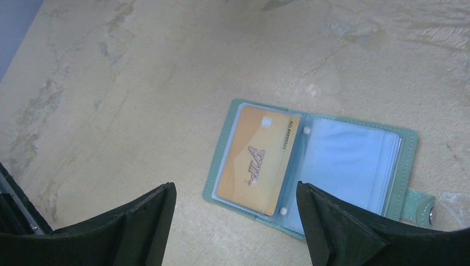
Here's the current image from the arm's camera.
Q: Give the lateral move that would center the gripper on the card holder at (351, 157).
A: 3.5 inches right
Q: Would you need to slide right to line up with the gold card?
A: Yes
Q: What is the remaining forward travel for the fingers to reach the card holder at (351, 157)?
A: 1.6 inches
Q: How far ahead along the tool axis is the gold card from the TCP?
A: 1.9 inches
